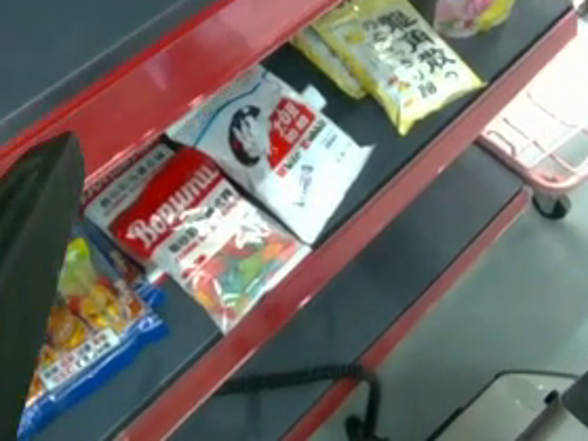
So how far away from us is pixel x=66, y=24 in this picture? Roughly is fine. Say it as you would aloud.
Thirteen inches
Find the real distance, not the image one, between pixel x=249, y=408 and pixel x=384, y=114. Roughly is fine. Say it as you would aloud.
Twenty inches
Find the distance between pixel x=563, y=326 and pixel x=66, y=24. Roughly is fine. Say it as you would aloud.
Forty-five inches
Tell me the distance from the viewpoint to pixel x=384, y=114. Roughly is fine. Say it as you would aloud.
Thirty-two inches
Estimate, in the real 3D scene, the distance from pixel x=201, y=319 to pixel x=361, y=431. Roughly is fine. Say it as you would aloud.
Twenty-one inches
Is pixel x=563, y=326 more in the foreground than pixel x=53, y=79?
No
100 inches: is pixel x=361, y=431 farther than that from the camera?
No
